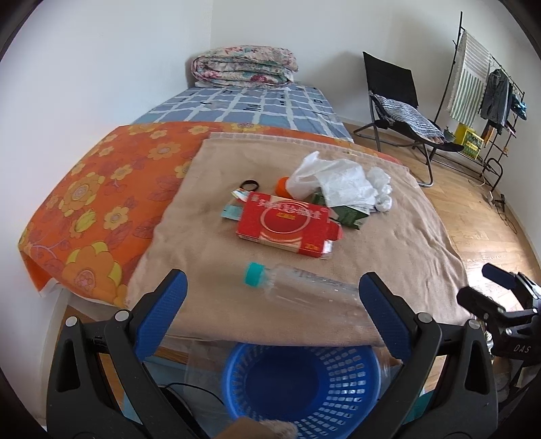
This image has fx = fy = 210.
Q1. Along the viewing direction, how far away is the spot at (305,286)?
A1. 28.5 cm

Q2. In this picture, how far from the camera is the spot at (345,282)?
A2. 29.4 cm

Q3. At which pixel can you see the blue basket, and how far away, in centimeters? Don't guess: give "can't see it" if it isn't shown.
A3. (304,382), 39.9 cm

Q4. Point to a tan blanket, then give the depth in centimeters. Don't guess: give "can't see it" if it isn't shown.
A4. (389,257), 33.4 cm

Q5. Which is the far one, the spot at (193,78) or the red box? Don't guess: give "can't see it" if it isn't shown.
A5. the spot at (193,78)

